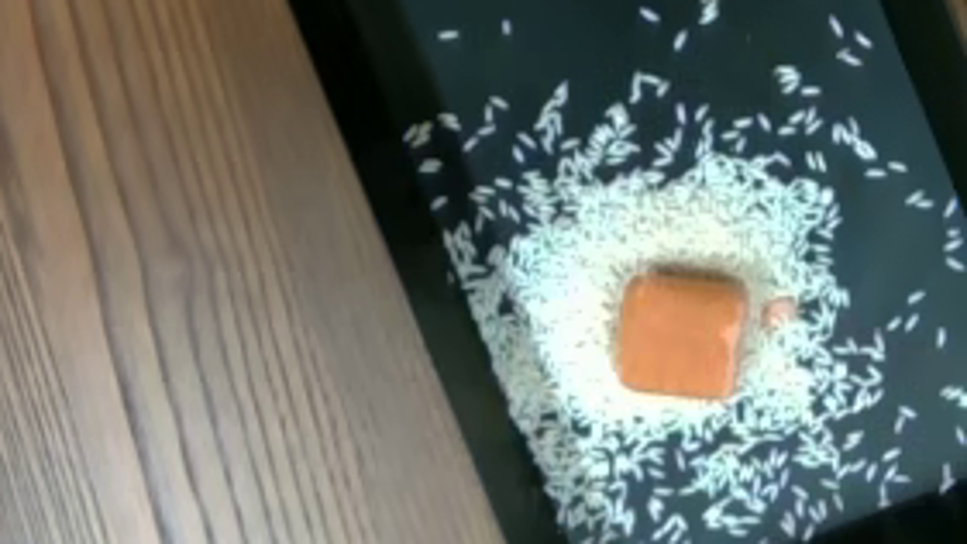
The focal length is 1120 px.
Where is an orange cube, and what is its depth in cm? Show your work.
Pixel: (683, 315)
Edges: (622, 327), (741, 342)
Apparent span = √((741 − 622)² + (342 − 327)²) = 120 px
Real span ≈ 3.8 cm
Depth = focal length × real span / apparent span = 1120 × 3.8 / 120 = 35.5 cm
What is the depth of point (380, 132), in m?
0.385
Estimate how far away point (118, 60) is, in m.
0.395
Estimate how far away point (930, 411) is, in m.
0.375
